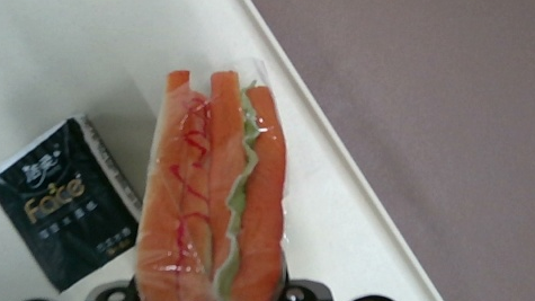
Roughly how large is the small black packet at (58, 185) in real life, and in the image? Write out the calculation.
Real span ≈ 7.1 cm
Opposite edges: (31, 143), (109, 261)
Span in pixels = √((109 - 31)² + (261 - 143)²) = 141 px
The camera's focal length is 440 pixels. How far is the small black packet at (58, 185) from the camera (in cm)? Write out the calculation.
Distance = focal length × real span / span in pixels = 440 × 7.1 / 141 = 22.2 cm
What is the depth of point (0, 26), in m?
0.243
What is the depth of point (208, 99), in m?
0.166
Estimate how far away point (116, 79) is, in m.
0.243
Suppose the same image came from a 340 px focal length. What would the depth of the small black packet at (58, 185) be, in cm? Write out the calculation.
Distance = focal length × real span / span in pixels = 340 × 7.1 / 141 = 17.1 cm
